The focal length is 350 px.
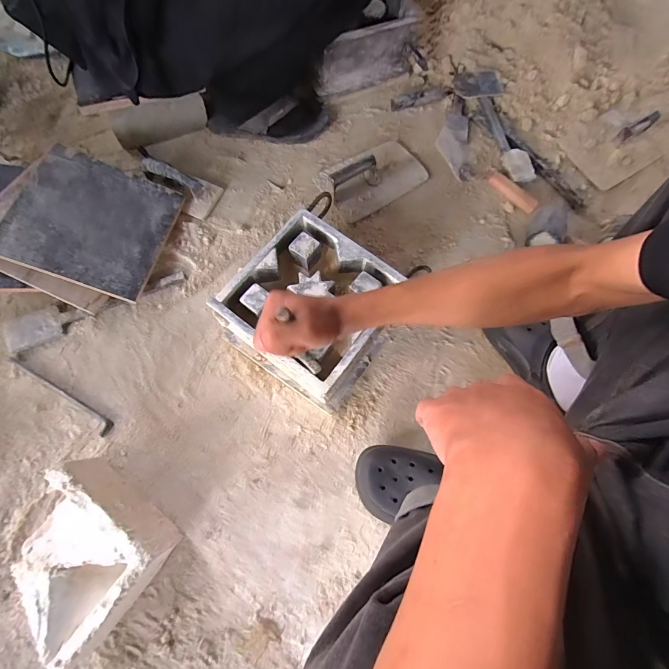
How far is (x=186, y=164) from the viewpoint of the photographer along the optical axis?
30.13 inches

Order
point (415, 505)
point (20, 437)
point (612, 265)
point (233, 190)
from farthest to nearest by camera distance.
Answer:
point (233, 190), point (20, 437), point (415, 505), point (612, 265)

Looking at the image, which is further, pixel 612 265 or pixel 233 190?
pixel 233 190

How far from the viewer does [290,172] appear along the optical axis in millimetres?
768

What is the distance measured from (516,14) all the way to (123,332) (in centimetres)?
119.5

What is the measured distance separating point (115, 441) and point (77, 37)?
0.66 metres

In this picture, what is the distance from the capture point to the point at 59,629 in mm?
454

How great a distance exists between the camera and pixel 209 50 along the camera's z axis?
558mm

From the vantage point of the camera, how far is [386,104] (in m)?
0.83

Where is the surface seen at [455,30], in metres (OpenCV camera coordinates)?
(0.310, -0.778, 0.889)

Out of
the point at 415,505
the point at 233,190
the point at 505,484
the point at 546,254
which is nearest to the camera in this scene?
the point at 505,484

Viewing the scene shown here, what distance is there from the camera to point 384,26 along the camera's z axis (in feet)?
2.44

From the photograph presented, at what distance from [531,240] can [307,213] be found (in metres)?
0.47

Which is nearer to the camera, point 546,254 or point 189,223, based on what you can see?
point 546,254

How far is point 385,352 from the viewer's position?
0.65m

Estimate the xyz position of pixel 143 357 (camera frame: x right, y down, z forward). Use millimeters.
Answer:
(-353, 42, 640)

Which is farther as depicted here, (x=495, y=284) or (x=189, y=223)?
(x=189, y=223)

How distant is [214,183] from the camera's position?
75.2 centimetres

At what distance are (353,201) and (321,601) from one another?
0.73m

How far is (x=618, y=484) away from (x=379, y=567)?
0.24 metres

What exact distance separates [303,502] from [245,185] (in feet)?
2.13

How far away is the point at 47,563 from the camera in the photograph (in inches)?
18.58

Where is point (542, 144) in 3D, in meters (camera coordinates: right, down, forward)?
(0.505, -0.460, 0.843)
